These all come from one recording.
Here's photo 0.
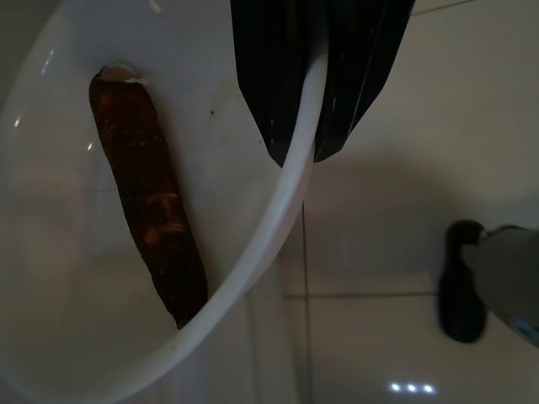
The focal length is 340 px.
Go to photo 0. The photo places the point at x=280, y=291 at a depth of 24.4 inches.
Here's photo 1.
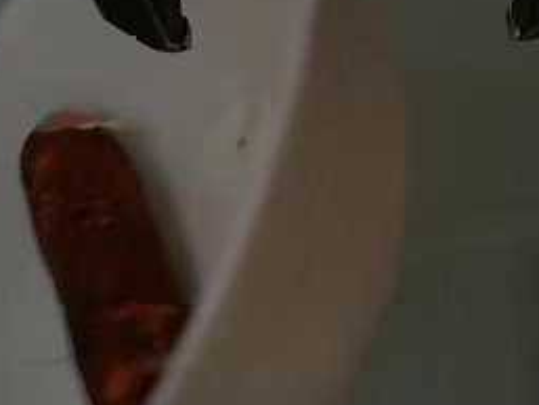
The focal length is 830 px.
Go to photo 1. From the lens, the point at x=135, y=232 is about 6.6 inches away.
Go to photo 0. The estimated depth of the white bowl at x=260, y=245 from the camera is 3.0 inches.
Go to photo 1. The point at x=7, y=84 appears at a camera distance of 9.5 inches.
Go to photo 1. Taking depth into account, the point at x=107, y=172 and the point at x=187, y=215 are 1.0 inches apart.
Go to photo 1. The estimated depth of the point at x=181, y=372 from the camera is 3.6 inches.
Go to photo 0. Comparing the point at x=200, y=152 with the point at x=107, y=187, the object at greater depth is the point at x=107, y=187.
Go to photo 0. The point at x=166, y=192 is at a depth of 5.2 inches.
